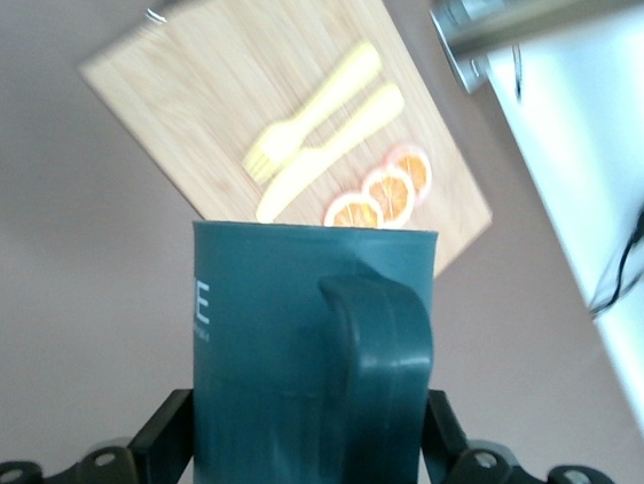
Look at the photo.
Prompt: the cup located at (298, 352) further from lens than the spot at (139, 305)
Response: no

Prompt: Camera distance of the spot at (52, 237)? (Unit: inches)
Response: 12.8

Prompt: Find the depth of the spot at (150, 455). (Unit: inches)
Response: 4.7

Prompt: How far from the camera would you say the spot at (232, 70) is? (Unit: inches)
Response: 13.7

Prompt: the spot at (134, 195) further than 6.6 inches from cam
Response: yes

